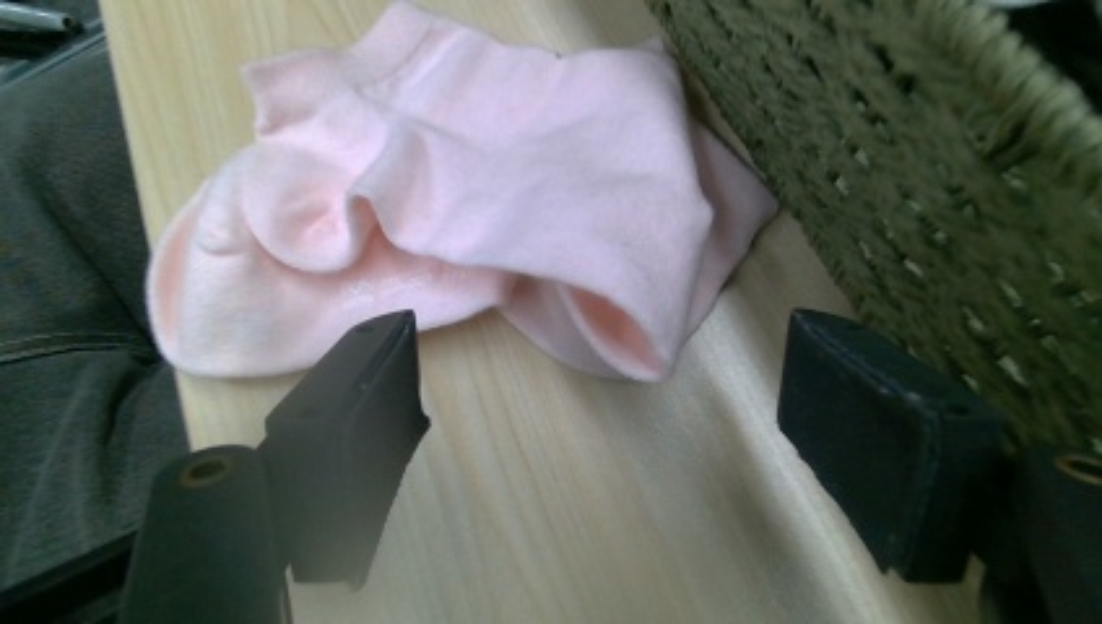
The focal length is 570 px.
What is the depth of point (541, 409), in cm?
14.5
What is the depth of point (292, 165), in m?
0.17
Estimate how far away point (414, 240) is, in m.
0.14
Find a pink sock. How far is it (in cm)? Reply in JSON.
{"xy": [495, 167], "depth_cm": 15.4}
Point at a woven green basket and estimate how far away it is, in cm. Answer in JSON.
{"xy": [908, 167], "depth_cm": 10.1}
